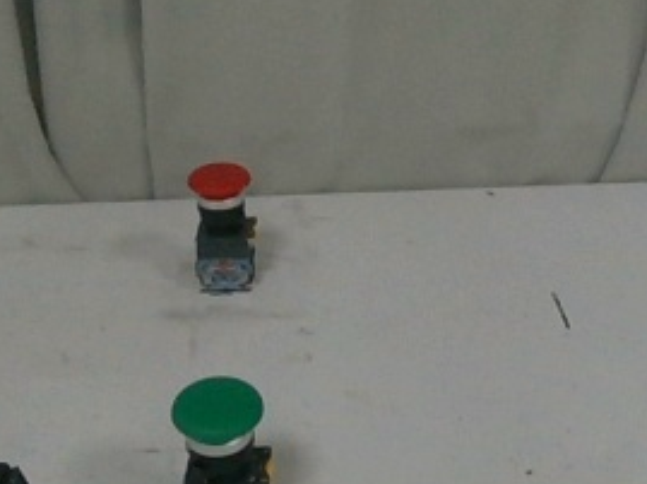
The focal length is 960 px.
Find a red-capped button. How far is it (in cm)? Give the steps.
Pixel: (217, 181)
Edges: (188, 181), (248, 181)
Size in the image = 248 - 188 = 60 px
Real size ≈ 3.6 cm
Depth = focal length · real size / size in the image = 960 · 3.6 / 60 = 57.6 cm
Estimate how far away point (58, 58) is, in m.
0.627
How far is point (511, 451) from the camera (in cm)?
47.7
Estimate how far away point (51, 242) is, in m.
0.660
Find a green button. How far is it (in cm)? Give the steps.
Pixel: (217, 410)
Edges: (171, 410), (260, 410)
Size in the image = 260 - 171 = 89 px
Real size ≈ 3.6 cm
Depth = focal length · real size / size in the image = 960 · 3.6 / 89 = 38.8 cm
